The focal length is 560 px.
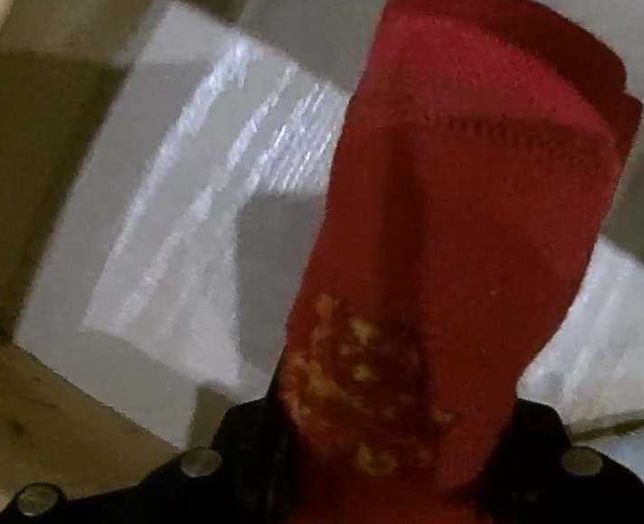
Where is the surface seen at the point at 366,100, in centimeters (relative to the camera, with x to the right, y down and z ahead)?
(0.8, -3.0, 10.1)

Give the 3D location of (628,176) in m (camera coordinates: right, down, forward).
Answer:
(0.100, -0.027, 0.161)

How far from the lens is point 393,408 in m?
0.088

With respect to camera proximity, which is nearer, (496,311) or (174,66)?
(496,311)

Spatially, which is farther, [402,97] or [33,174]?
[33,174]

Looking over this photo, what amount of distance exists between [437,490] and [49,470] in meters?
0.110

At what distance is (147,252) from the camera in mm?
166

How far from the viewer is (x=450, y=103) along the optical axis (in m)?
0.092

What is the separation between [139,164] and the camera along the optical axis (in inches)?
6.38

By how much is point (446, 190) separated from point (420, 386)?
3.2cm

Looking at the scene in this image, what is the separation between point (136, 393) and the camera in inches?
6.80

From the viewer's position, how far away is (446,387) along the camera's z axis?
0.283ft

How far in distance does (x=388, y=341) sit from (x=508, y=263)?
0.024 meters

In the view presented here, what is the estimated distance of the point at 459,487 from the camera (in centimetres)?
8.8

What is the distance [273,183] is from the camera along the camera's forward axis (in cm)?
16.2

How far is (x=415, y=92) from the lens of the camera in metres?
0.095

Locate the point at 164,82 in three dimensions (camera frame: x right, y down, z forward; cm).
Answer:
(-4.9, -5.3, 15.8)

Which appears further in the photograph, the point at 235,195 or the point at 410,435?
the point at 235,195

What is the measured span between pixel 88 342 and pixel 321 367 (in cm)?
10.8

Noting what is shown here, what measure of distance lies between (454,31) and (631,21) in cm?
6.6

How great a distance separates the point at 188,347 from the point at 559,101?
129 millimetres
